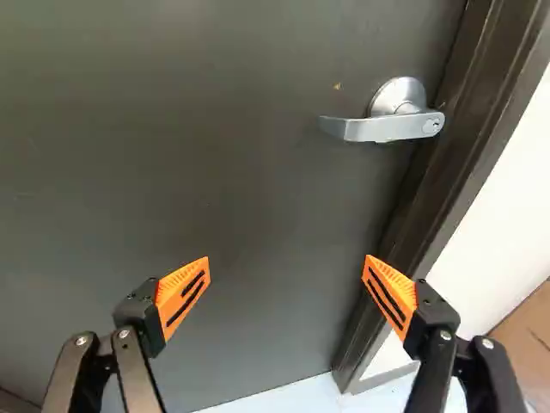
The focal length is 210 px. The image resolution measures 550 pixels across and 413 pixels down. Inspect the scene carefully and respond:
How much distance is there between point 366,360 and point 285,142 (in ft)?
2.327

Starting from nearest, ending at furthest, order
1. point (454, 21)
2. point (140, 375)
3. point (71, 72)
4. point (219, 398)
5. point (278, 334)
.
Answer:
point (140, 375), point (71, 72), point (454, 21), point (278, 334), point (219, 398)

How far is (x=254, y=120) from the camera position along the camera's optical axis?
9.78 inches

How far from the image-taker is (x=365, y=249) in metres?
0.451

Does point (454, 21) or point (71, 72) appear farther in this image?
point (454, 21)

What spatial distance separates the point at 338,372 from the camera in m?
0.808

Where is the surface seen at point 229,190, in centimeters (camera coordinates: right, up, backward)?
(-7.5, 3.6, -29.3)

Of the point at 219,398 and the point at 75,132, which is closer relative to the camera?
the point at 75,132

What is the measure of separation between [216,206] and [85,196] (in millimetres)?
157

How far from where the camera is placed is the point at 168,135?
9.25 inches

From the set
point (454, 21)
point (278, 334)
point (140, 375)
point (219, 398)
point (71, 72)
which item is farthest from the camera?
point (219, 398)

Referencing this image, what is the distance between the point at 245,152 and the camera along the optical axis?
10.53 inches

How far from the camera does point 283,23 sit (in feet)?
0.670

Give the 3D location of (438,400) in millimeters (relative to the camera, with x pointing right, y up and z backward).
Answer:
(60, -71, -75)

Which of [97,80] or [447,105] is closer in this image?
[97,80]

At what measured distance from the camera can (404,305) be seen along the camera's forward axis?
12.1 cm

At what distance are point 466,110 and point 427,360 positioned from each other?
0.312 m

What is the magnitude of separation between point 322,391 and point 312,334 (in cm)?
42.3

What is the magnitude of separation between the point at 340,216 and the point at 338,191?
0.182ft

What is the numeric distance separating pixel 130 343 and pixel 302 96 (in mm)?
273

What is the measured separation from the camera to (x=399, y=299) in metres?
0.127

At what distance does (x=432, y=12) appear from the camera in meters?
0.229

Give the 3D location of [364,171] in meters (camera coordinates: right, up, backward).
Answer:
(0.136, 0.072, -0.335)
